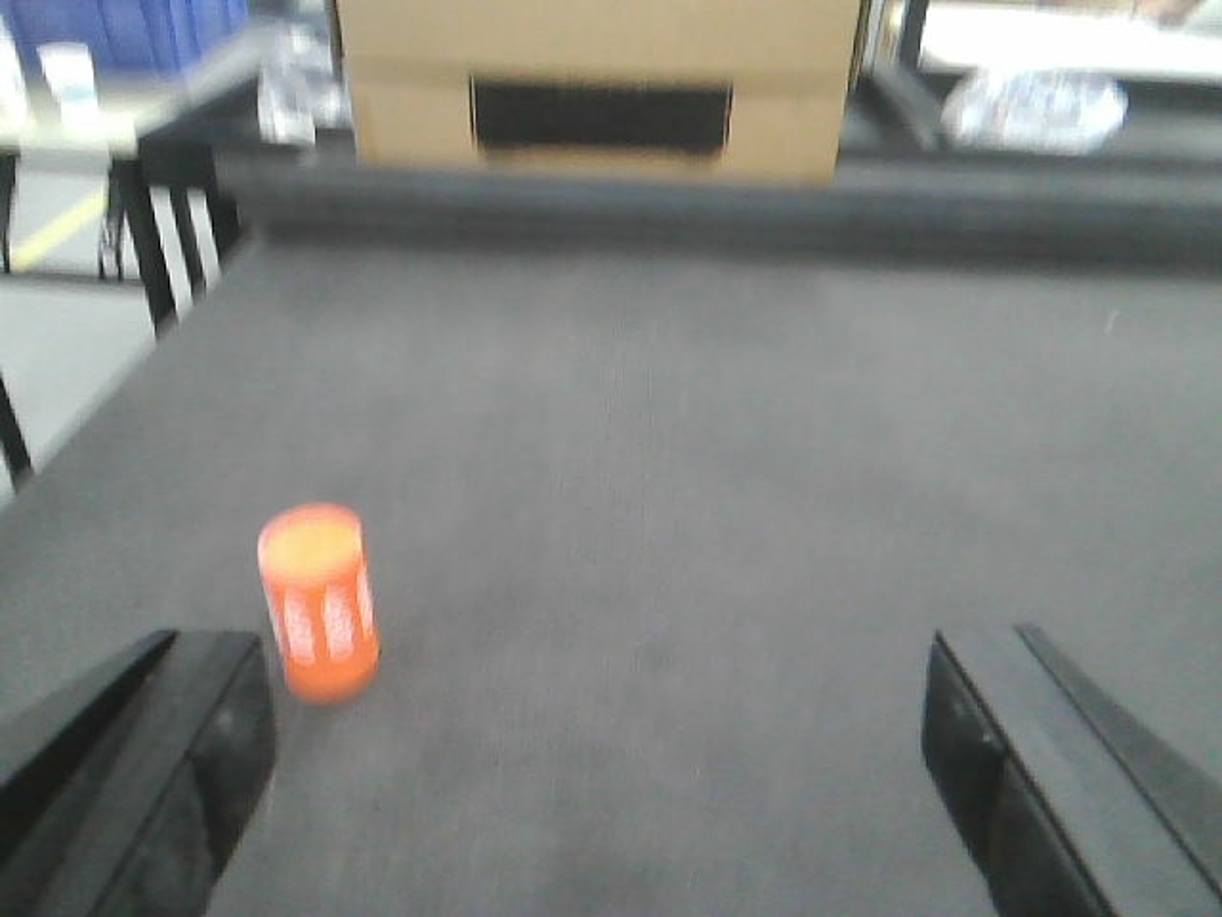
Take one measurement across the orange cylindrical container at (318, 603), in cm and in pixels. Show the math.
True size ≈ 4.4 cm
Opposite edges: (269, 611), (371, 596)
Size in the image = sqrt((371 - 269)^2 + (611 - 596)^2) = 103 px
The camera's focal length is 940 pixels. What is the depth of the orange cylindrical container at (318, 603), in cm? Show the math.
Distance = focal length * true size / size in the image = 940 * 4.4 / 103 = 40.2 cm
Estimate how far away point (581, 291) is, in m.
0.823
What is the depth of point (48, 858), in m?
0.077
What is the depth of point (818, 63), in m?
0.829
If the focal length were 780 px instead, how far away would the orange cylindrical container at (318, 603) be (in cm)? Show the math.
Distance = focal length * true size / size in the image = 780 * 4.4 / 103 = 33.3 cm
